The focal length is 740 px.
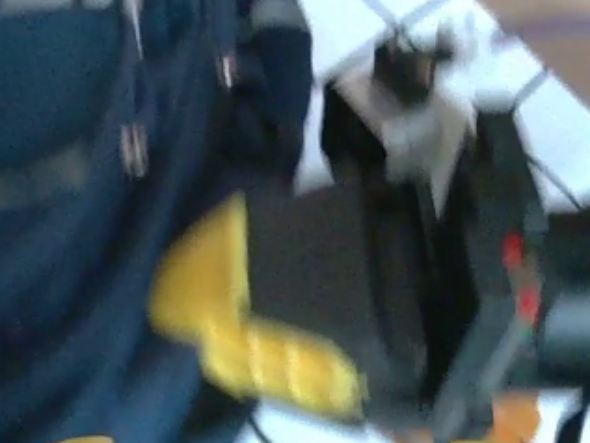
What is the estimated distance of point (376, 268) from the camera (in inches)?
7.68

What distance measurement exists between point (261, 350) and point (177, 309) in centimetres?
2.5

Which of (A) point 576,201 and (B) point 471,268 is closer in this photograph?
(B) point 471,268

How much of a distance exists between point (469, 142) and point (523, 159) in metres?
0.02

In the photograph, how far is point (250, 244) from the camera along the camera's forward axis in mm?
194

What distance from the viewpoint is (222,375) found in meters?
0.21

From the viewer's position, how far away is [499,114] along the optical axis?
194mm

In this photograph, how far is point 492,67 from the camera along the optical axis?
0.58 metres

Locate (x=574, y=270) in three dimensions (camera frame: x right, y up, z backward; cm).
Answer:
(7.2, -1.3, -19.4)

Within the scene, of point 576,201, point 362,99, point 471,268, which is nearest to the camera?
point 471,268

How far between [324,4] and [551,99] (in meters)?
0.20

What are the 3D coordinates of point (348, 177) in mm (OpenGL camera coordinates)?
(15, 12, -208)

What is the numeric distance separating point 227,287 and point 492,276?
0.07 m

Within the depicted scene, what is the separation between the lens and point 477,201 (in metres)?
0.18

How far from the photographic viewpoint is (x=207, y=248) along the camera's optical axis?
0.660 feet

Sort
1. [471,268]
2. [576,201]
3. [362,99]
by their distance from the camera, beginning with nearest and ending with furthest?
[471,268] < [362,99] < [576,201]

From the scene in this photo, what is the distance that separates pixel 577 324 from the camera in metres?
0.19

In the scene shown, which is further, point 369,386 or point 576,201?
point 576,201

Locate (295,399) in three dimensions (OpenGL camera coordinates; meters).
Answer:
(0.000, -0.050, -0.208)

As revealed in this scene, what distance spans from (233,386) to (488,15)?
478 millimetres

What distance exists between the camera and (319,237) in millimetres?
196

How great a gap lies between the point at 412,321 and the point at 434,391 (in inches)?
0.79
